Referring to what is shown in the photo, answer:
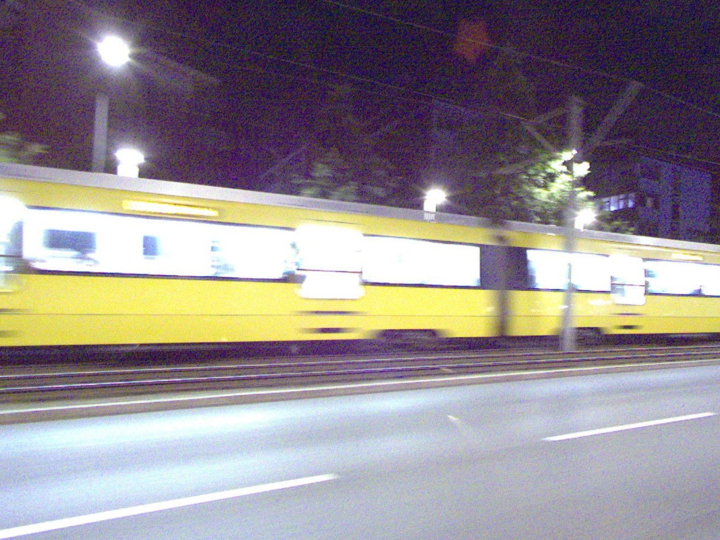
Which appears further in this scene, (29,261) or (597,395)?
(29,261)

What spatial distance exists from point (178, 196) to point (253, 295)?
2.56m

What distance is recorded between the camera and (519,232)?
1639 cm

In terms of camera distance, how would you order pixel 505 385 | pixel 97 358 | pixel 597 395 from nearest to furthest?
pixel 597 395 → pixel 505 385 → pixel 97 358

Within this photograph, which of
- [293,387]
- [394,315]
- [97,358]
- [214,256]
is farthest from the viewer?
[394,315]

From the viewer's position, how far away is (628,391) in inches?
340

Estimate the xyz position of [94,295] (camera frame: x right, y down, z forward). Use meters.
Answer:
(-5.16, 0.48, 10.47)

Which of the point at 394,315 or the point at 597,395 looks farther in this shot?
the point at 394,315

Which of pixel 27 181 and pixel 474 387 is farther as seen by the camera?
pixel 27 181

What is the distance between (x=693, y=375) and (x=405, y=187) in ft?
102

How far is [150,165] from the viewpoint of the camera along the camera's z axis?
45183 millimetres

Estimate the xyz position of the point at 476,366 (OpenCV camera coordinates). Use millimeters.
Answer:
(2417, 1937, 11288)

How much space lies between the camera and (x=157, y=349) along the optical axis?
13105mm

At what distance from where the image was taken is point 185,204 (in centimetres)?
1151

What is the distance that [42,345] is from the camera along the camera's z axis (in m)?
10.7

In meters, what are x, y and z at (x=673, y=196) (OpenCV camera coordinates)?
(39.33, -8.74, 69.66)

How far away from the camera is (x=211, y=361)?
38.1 ft

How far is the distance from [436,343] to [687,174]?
230ft

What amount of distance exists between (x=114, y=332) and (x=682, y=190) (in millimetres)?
76355

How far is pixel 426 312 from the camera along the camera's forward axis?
1440 centimetres

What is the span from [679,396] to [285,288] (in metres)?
7.87

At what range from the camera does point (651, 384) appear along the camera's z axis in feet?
30.7

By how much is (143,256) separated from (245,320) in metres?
2.64
